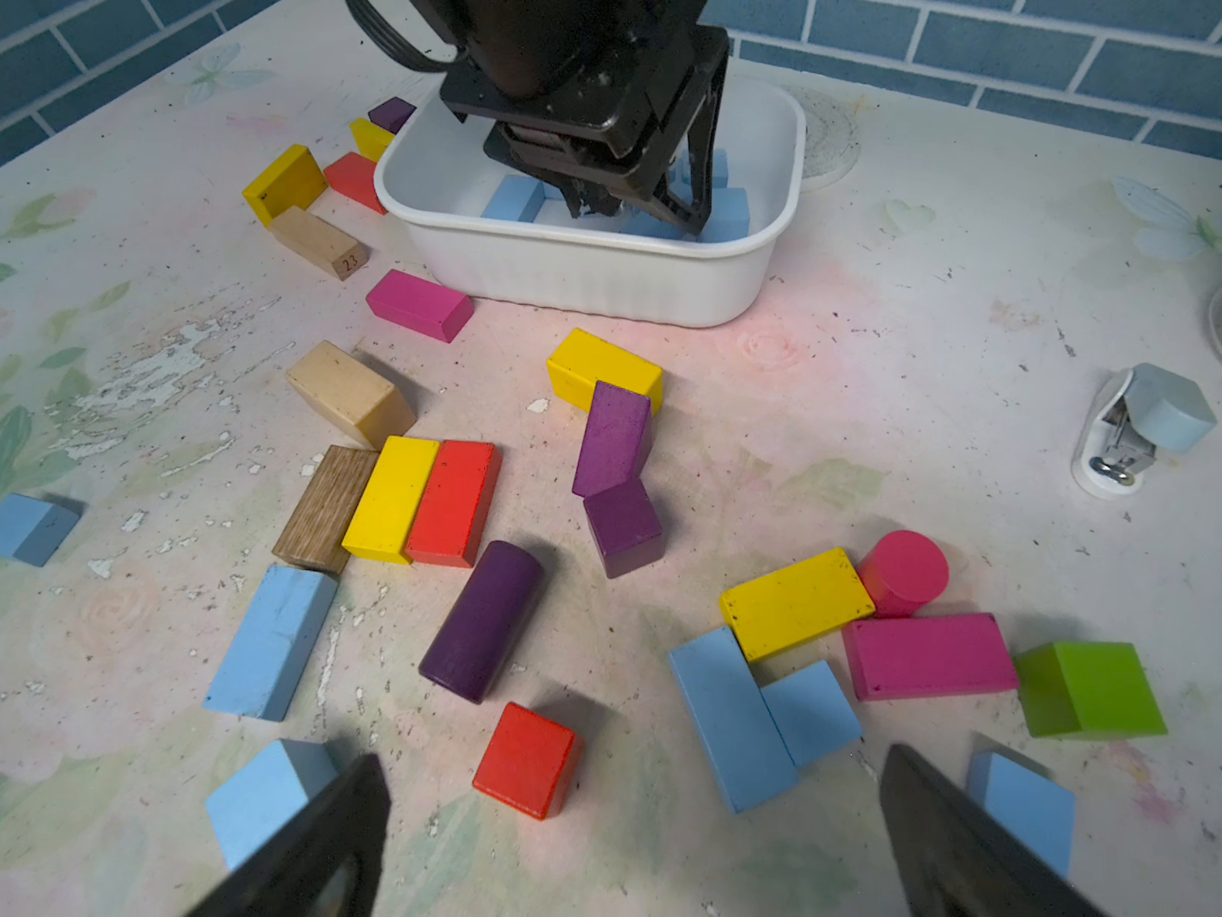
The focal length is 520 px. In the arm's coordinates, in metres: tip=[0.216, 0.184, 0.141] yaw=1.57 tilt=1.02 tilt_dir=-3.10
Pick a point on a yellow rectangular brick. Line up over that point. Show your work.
Yellow rectangular brick: pixel (805, 600)
Where the gripper would land: (646, 797)
Gap right in the image ≈ 0.071 m
Gap up in the image ≈ 0.070 m
Image right, in the arm's axes = (cos(yaw), sin(yaw)) = (cos(1.57), sin(1.57)) = (0.001, 1.000)
Image up, in the arm's axes = (-sin(yaw), cos(yaw)) = (-1.000, 0.001)
Move = gap right · image right + gap up · image up = 0.071 · (0.001, 1.000) + 0.070 · (-1.000, 0.001) = (-0.070, 0.071) m
New position = tip + move = (0.216, 0.184) + (-0.070, 0.071) = (0.146, 0.255) m
Distance to move = √((-0.070)² + 0.071²) = 0.100 m
Already lined up (within 0.02 m)? 0.100 ≥ 0.02, so no
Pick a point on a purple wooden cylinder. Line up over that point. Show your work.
Purple wooden cylinder: pixel (479, 632)
Where the gripper would land: (646, 797)
Gap right in the image ≈ -0.068 m
Gap up in the image ≈ 0.054 m
Image right, in the arm's axes = (cos(yaw), sin(yaw)) = (cos(1.57), sin(1.57)) = (0.001, 1.000)
Image up, in the arm's axes = (-sin(yaw), cos(yaw)) = (-1.000, 0.001)
Move = gap right · image right + gap up · image up = -0.068 · (0.001, 1.000) + 0.054 · (-1.000, 0.001) = (-0.054, -0.068) m
New position = tip + move = (0.216, 0.184) + (-0.054, -0.068) = (0.162, 0.116) m
Distance to move = √((-0.054)² + (-0.068)²) = 0.087 m
Already lined up (within 0.02 m)? 0.087 ≥ 0.02, so no
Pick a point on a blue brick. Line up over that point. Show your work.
Blue brick: pixel (265, 660)
Where the gripper would land: (646, 797)
Gap right in the image ≈ -0.166 m
Gap up in the image ≈ 0.046 m
Image right, in the arm's axes = (cos(yaw), sin(yaw)) = (cos(1.57), sin(1.57)) = (0.001, 1.000)
Image up, in the arm's axes = (-sin(yaw), cos(yaw)) = (-1.000, 0.001)
Move = gap right · image right + gap up · image up = -0.166 · (0.001, 1.000) + 0.046 · (-1.000, 0.001) = (-0.046, -0.166) m
New position = tip + move = (0.216, 0.184) + (-0.046, -0.166) = (0.170, 0.018) m
Distance to move = √((-0.046)² + (-0.166)²) = 0.172 m
Already lined up (within 0.02 m)? 0.172 ≥ 0.02, so no
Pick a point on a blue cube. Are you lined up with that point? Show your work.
Blue cube: pixel (26, 526)
Where the gripper would land: (646, 797)
Gap right in the image ≈ -0.315 m
Gap up in the image ≈ 0.108 m
Image right, in the arm's axes = (cos(yaw), sin(yaw)) = (cos(1.57), sin(1.57)) = (0.001, 1.000)
Image up, in the arm's axes = (-sin(yaw), cos(yaw)) = (-1.000, 0.001)
Move = gap right · image right + gap up · image up = -0.315 · (0.001, 1.000) + 0.108 · (-1.000, 0.001) = (-0.108, -0.315) m
New position = tip + move = (0.216, 0.184) + (-0.108, -0.315) = (0.108, -0.131) m
Distance to move = √((-0.108)² + (-0.315)²) = 0.333 m
Lined up (within 0.02 m)? 0.333 ≥ 0.02, so no
